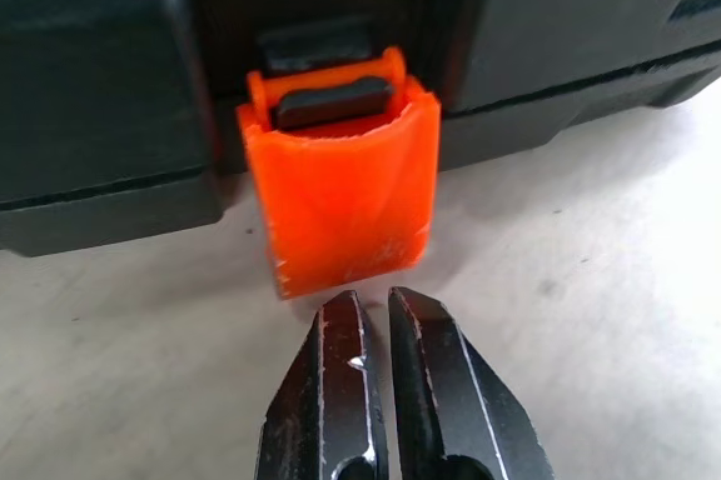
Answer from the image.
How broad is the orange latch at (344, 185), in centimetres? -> approx. 2.9 cm
